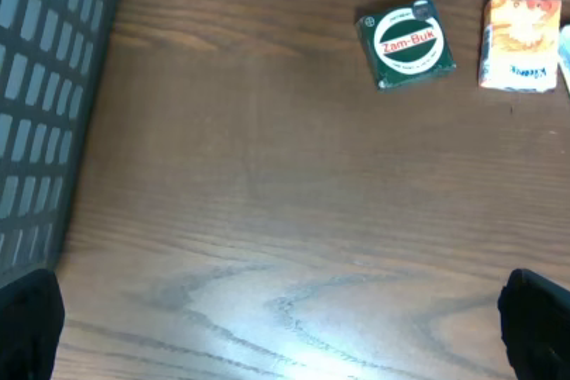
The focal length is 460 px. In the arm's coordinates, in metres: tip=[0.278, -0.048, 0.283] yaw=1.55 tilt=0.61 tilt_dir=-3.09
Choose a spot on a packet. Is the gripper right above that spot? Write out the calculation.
Packet: at (518, 65)
Going straight down, the gripper lands at: (290, 226)
Error right in the image ≈ 0.180 m
Error up in the image ≈ 0.131 m
Image right, in the arm's axes = (cos(yaw), sin(yaw)) = (cos(1.55), sin(1.55)) = (0.021, 1.000)
Image up, in the arm's axes = (-sin(yaw), cos(yaw)) = (-1.000, 0.021)
Move = error right × image right + error up × image up = 0.180 × (0.021, 1.000) + 0.131 × (-1.000, 0.021) = (-0.127, 0.183) m
Goal = tip + move = (0.278, -0.048) + (-0.127, 0.183) = (0.151, 0.135) m
Length of the move = √((-0.127)² + 0.183²) = 0.223 m
Lined up (within 0.02 m)? 0.223 ≥ 0.02, so no
